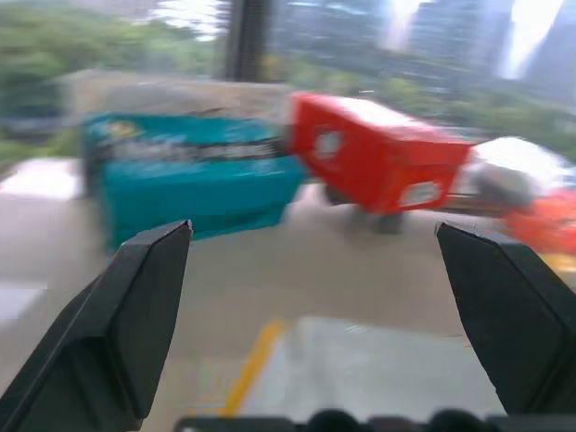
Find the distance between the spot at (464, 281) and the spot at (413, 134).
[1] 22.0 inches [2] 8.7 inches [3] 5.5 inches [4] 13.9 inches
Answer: 4
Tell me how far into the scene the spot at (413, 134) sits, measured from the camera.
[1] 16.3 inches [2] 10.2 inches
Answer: 1
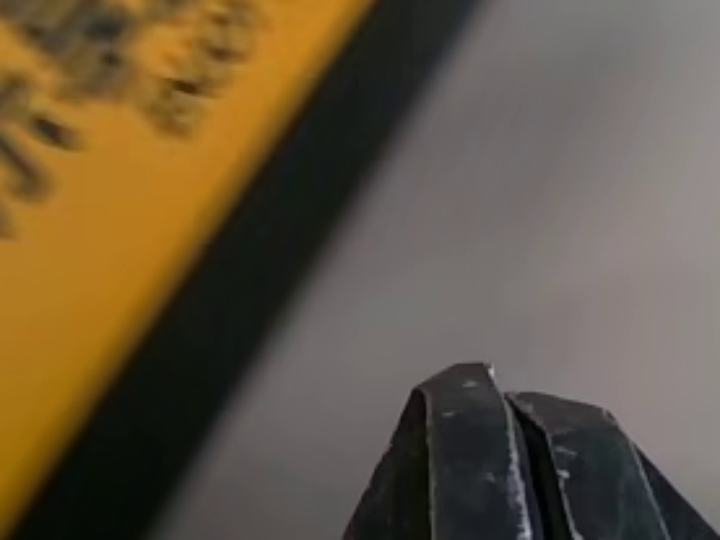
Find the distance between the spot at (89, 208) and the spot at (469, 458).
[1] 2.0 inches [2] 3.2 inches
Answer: 1
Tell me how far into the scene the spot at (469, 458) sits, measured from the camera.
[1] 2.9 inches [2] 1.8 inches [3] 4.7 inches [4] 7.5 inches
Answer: 1
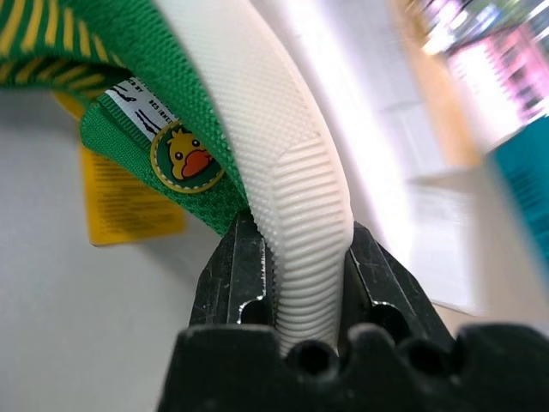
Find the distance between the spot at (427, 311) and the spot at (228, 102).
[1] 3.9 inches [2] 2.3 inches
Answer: 2
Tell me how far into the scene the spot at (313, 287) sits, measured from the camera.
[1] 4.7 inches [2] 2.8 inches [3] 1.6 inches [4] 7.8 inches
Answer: 2
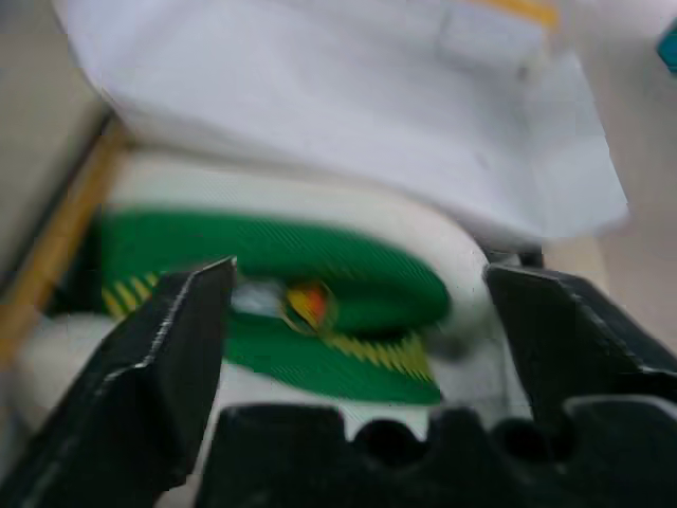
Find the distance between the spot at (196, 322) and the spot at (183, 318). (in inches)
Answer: 0.2 inches.
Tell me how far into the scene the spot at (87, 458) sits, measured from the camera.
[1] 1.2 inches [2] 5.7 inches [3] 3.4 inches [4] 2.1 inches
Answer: 4
